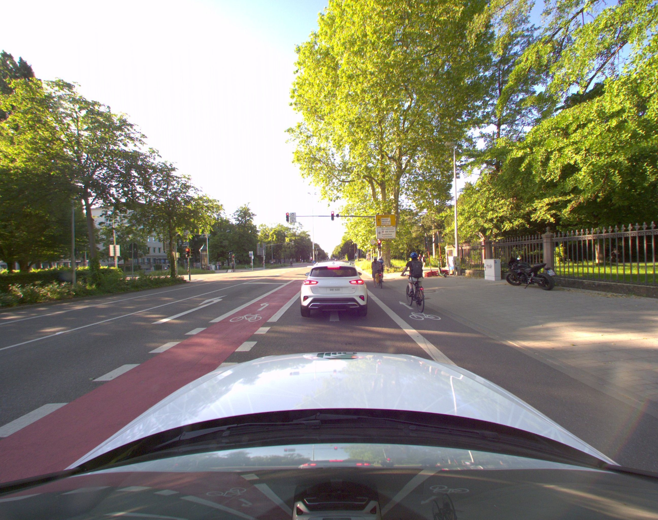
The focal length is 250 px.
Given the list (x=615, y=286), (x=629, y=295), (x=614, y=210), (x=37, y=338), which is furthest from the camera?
(x=614, y=210)

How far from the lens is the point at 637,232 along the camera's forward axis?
677cm

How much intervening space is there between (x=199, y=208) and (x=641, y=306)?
25527 mm

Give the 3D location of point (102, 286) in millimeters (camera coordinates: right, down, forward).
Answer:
(-13419, 1591, 14312)

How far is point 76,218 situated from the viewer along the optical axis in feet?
60.4

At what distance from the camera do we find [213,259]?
62985 mm

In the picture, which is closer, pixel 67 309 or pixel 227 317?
pixel 227 317

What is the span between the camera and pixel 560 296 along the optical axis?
296 inches

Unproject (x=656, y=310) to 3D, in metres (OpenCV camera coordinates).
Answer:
(7.05, 1.11, 5.38)

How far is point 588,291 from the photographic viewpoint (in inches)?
304

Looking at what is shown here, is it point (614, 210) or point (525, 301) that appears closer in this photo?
point (525, 301)

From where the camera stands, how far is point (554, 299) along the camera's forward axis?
23.5 feet

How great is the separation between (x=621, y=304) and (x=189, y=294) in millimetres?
15266

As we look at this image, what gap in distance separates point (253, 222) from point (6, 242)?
6447 centimetres

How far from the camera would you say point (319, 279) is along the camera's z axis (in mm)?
6297

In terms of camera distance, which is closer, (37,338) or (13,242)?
(37,338)

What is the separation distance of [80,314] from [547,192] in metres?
15.7

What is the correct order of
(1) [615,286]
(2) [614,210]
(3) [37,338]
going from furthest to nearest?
(2) [614,210] → (1) [615,286] → (3) [37,338]

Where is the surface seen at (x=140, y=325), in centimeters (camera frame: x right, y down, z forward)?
(-480, 163, 611)

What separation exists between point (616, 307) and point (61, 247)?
3250 centimetres

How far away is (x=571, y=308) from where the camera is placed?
6.20 meters

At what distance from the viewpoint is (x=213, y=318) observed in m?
6.73

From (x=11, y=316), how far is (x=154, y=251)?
7705 cm
